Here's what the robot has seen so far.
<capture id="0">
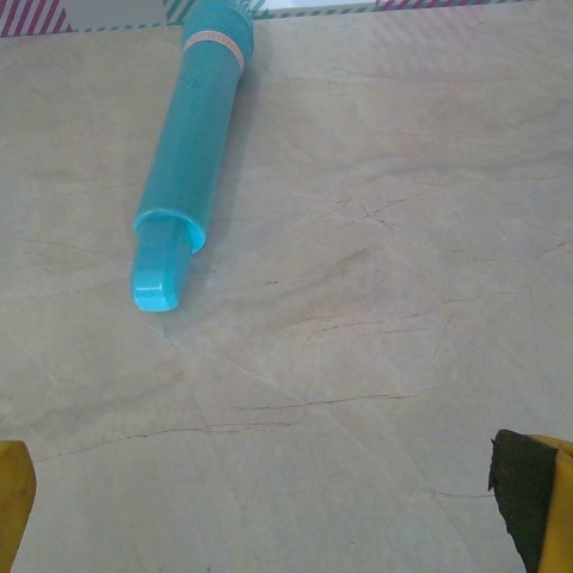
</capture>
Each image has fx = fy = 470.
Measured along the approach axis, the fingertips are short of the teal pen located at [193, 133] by 6.5 in.
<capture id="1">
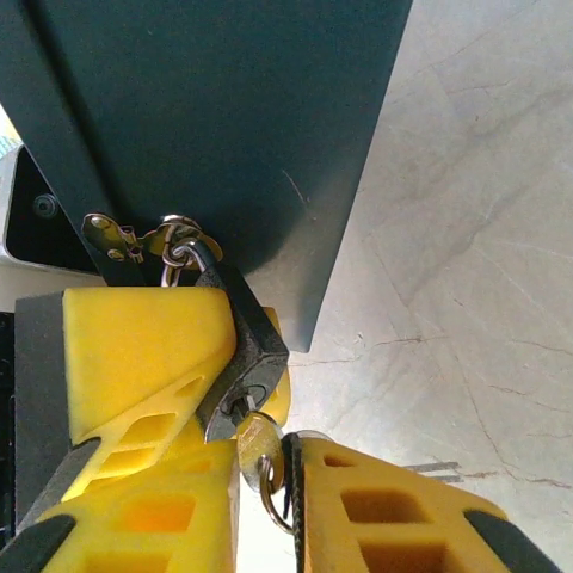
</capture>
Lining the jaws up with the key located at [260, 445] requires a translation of 0.0 in left and 0.1 in up.
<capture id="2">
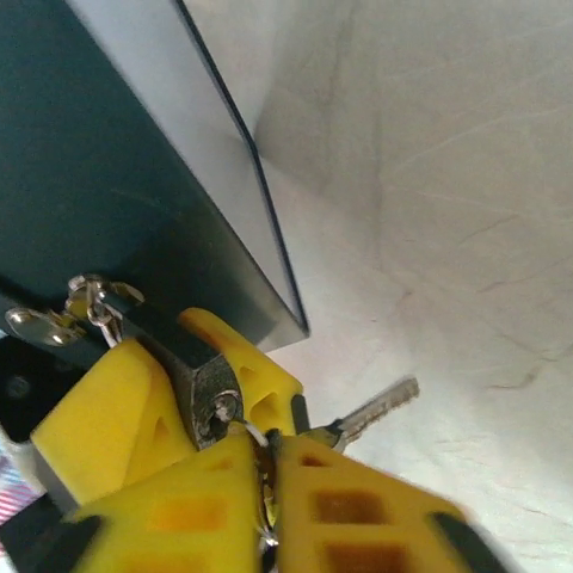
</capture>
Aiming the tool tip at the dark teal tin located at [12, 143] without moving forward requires 1.9 in left and 2.3 in up.
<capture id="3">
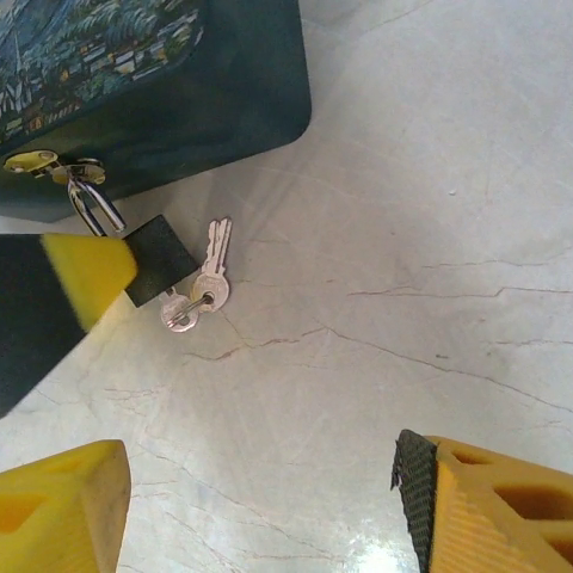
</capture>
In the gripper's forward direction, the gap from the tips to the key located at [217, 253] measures 4.7 in.
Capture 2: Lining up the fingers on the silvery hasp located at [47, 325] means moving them 2.4 in left and 0.3 in up.
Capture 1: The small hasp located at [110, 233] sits 2.9 in from the gripper's fingertips.
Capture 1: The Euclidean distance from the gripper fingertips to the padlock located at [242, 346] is 0.9 in.
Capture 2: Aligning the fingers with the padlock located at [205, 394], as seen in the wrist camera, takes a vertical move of 0.3 in up.
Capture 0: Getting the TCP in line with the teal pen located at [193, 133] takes 1.3 in left and 1.6 in up.
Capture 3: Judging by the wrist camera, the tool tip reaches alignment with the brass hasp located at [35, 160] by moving up.
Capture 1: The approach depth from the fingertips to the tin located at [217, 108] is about 1.3 in.
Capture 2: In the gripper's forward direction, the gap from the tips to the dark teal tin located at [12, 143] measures 1.0 in.
